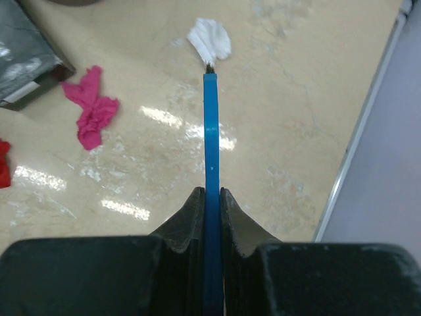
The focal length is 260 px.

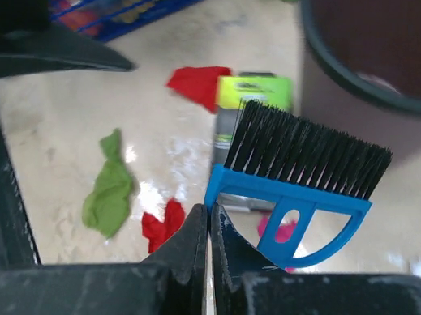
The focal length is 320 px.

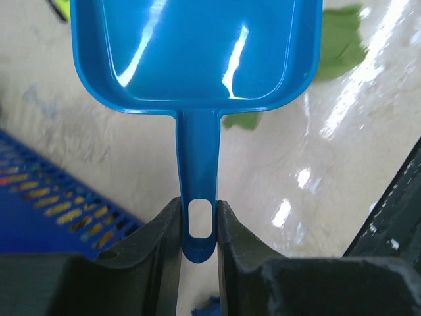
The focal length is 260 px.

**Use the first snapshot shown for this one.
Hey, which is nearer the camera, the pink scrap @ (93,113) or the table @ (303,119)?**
The pink scrap.

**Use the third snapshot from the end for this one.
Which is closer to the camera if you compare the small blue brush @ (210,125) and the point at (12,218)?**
The small blue brush @ (210,125).

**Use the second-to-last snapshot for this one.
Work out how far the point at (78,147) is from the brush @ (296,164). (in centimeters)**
Around 46.0cm.

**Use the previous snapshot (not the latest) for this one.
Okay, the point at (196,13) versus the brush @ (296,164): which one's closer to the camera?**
The brush @ (296,164).

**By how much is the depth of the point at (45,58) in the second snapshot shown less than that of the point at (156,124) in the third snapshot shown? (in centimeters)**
10.2cm.

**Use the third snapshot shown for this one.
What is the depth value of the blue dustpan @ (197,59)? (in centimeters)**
Around 13.7cm.

